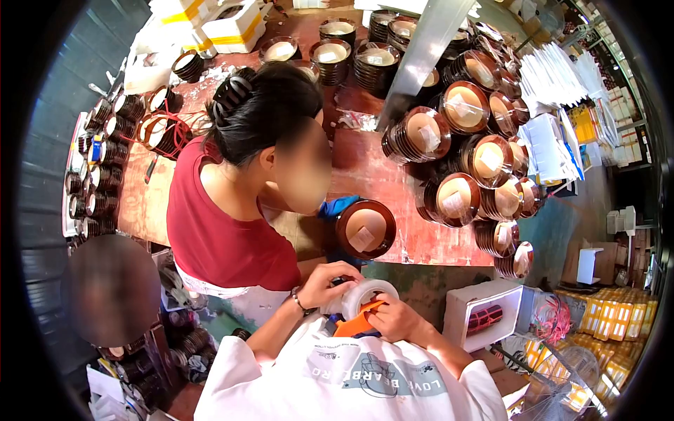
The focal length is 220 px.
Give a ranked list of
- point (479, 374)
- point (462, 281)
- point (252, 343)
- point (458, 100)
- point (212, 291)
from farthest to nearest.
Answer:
point (462, 281) → point (212, 291) → point (458, 100) → point (252, 343) → point (479, 374)

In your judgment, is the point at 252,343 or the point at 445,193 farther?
the point at 445,193

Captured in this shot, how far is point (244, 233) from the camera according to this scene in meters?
0.343

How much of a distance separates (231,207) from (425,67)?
1.850 ft

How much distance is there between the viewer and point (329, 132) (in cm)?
85.5

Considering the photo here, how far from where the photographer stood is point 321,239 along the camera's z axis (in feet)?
2.552

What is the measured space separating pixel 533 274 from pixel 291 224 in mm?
2603

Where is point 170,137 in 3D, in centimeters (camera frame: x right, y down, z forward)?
(-70.5, -29.7, 59.9)

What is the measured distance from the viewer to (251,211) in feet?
1.260

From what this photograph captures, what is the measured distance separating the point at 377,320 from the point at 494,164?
0.567m

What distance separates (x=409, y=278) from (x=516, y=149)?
4.077 feet

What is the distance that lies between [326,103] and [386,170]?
1.304ft

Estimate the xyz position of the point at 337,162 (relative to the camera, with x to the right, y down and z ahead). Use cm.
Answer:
(-3.9, -19.2, 81.7)

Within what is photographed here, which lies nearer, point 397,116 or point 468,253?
point 397,116

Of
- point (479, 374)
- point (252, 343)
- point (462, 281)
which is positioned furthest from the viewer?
point (462, 281)

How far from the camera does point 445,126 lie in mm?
586

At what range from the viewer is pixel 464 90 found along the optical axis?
53.1 centimetres

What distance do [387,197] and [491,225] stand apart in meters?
0.446

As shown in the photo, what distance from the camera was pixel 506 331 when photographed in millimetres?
1226

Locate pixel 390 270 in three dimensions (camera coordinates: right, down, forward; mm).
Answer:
(312, 429, 1532)

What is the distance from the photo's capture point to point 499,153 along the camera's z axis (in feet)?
1.741

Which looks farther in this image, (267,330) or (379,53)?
(379,53)

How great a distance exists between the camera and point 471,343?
129.7cm
